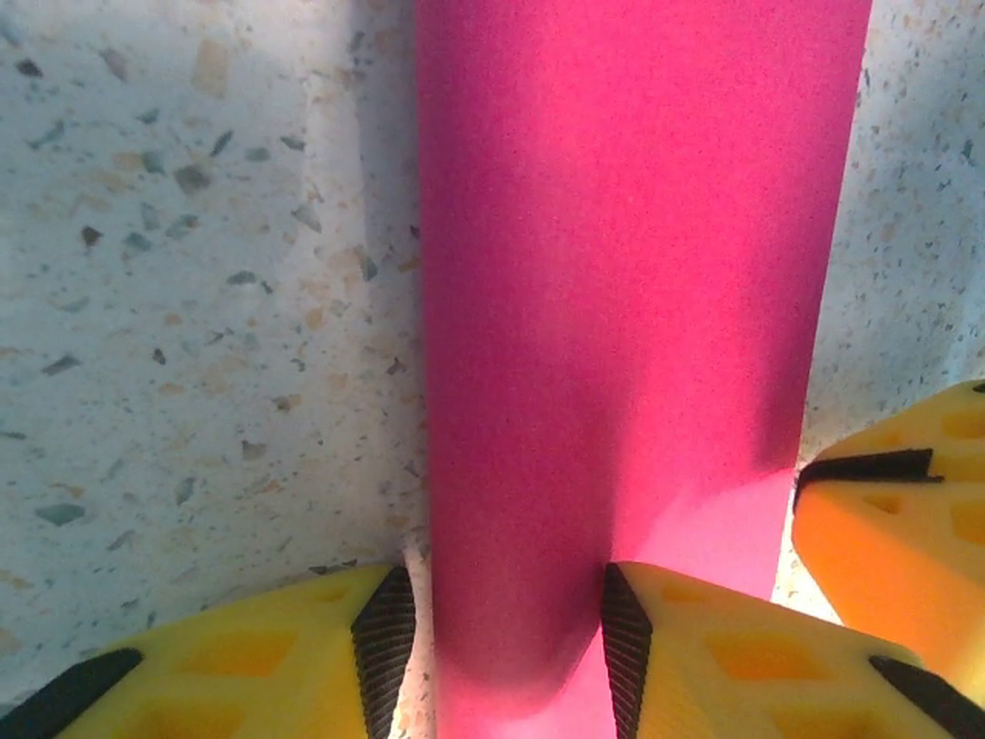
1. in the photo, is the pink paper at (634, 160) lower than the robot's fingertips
nope
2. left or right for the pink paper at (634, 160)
right
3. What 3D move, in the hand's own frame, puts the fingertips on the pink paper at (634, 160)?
1.8cm right / 6.1cm up / 1.7cm forward
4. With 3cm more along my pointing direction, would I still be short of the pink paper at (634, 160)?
nope
